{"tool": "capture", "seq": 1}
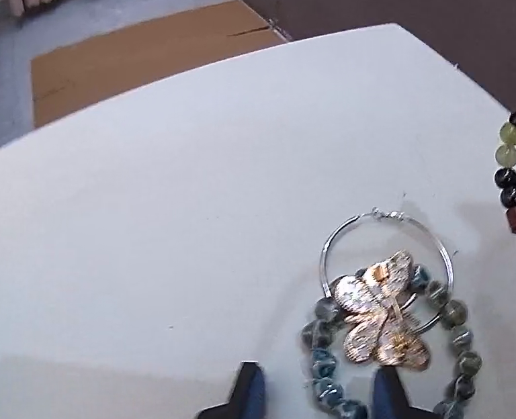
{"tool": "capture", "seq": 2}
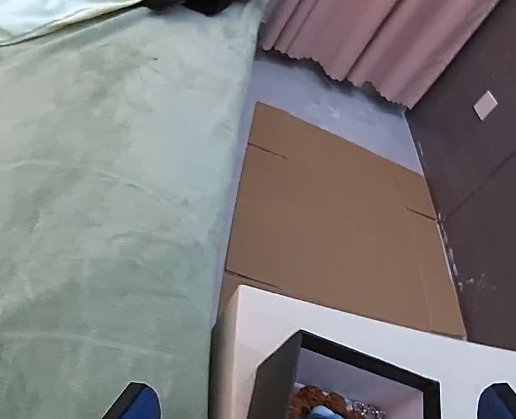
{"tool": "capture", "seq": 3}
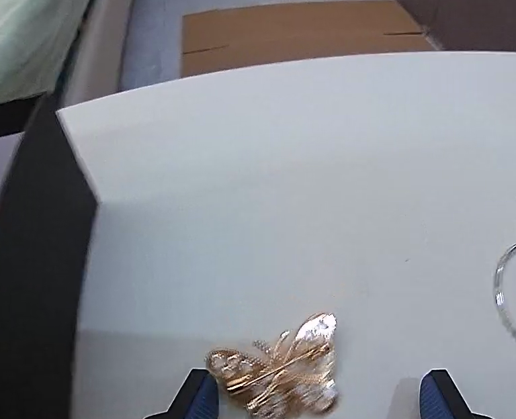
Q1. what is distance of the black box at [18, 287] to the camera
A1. 9.9 centimetres

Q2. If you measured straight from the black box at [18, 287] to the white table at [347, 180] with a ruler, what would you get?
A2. 12.7 centimetres

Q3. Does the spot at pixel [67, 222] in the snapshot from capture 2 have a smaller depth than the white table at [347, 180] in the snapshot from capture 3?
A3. No

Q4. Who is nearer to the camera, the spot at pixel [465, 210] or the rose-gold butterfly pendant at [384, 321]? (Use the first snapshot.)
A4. The rose-gold butterfly pendant at [384, 321]

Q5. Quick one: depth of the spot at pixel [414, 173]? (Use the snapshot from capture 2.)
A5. 145.5 centimetres

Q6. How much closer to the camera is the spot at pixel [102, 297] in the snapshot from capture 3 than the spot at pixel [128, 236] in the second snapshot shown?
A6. 14.1 centimetres

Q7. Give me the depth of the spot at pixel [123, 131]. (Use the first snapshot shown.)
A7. 19.1 centimetres

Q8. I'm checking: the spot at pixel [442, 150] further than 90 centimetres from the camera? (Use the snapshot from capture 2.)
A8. Yes

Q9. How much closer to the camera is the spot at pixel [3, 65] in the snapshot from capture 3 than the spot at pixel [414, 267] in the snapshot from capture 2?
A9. 79.2 centimetres

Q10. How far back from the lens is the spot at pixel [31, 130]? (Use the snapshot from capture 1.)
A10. 86.6 centimetres

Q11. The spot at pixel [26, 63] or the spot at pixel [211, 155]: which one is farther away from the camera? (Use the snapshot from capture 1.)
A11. The spot at pixel [26, 63]

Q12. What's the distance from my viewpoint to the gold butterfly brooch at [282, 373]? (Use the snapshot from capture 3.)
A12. 12.2 centimetres

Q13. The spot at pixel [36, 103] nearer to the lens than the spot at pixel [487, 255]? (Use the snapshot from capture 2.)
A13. Yes

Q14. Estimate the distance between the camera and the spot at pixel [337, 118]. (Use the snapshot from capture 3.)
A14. 19.0 centimetres

